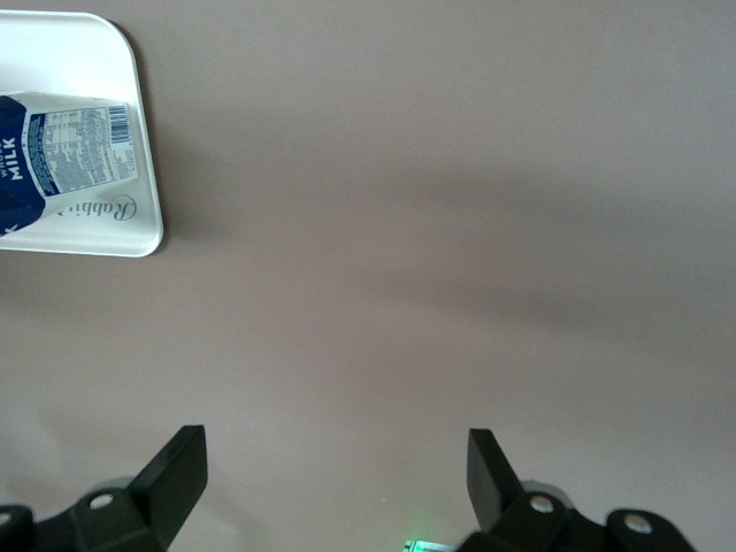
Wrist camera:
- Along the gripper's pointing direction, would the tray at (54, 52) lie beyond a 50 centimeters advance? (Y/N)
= N
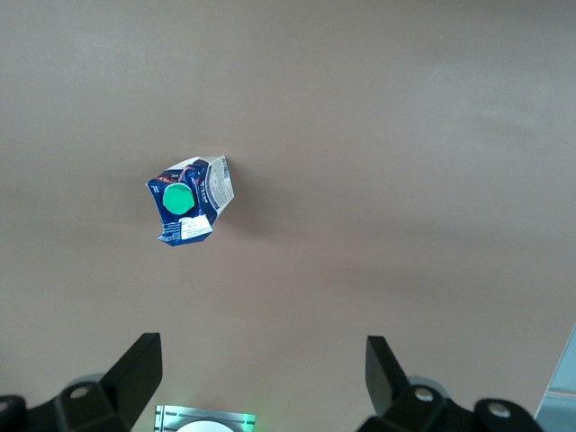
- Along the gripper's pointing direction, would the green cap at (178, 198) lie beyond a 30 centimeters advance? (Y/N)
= N
